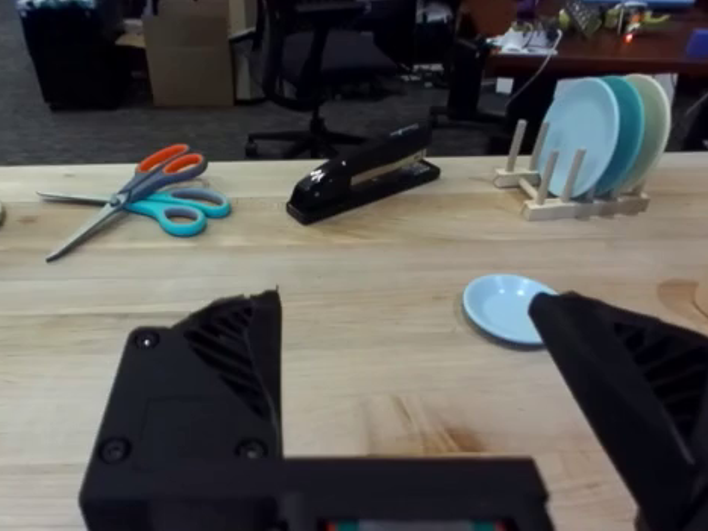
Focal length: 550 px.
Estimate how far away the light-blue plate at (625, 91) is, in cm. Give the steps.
Real size ≈ 9.4 cm
Edges: (619, 184), (624, 81)
Size in the image = √((624 − 619)² + (184 − 81)²) = 103 px
Distance from the camera = focal length × real size ÷ size in the image = 550 × 9.4 ÷ 103 = 50.2 cm
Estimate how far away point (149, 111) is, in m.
3.06
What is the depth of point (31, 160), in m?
2.59
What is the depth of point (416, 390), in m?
0.38
